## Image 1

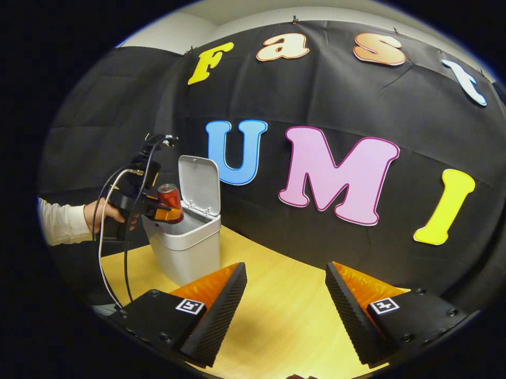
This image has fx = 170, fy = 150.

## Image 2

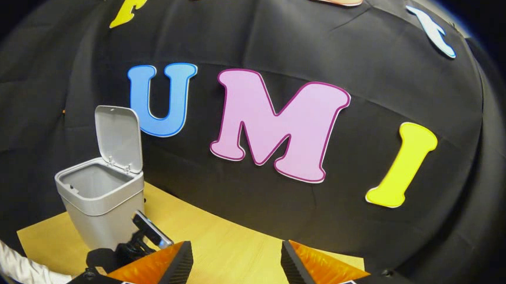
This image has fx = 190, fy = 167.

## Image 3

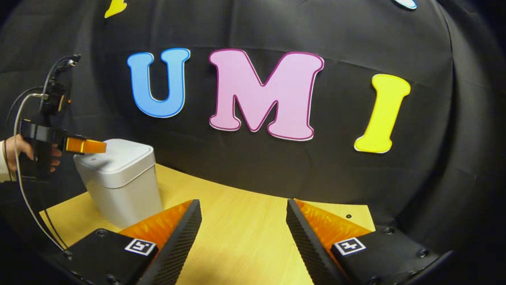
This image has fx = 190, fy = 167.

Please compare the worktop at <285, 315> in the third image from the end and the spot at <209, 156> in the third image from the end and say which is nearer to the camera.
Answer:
the worktop at <285, 315> in the third image from the end
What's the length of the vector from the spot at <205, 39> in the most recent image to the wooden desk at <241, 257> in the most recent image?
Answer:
around 0.818m
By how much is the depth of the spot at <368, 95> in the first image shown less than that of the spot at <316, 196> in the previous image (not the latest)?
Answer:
0.215m
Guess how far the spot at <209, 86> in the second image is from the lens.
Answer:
around 0.553m
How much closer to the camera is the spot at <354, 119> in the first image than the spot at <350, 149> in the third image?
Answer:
0.188m
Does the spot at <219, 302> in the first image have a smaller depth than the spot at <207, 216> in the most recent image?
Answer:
yes
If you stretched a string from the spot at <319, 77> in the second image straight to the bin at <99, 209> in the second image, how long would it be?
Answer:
around 0.637m
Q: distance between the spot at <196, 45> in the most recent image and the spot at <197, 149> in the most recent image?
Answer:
around 0.478m
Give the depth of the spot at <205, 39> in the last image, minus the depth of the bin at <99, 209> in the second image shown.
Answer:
0.222m
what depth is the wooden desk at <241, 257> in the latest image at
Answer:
around 0.463m
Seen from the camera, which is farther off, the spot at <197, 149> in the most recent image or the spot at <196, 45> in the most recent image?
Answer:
the spot at <197, 149> in the most recent image
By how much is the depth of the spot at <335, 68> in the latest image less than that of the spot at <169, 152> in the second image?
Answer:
0.236m
